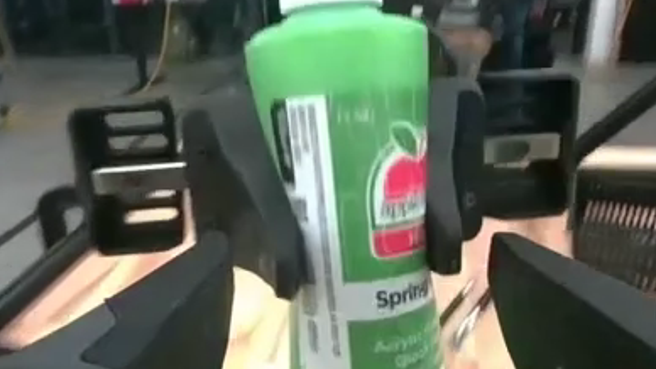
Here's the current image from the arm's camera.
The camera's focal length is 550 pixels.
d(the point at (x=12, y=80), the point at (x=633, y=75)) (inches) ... 194
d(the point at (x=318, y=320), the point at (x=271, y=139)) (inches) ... 2
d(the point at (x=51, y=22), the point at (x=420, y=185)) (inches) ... 203
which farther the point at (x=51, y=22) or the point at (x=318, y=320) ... point at (x=51, y=22)
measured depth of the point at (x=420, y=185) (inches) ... 5
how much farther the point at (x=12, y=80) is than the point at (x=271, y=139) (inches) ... 174
